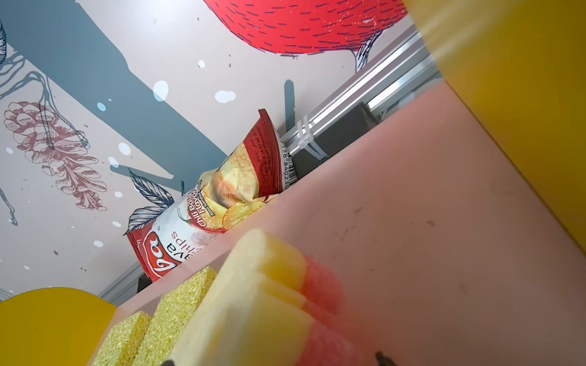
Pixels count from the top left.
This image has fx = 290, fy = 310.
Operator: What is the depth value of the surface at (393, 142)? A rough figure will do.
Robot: 197 mm
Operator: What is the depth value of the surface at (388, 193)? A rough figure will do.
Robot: 169 mm
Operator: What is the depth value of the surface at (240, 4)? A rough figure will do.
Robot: 287 mm
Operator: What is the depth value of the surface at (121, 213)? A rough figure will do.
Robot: 450 mm
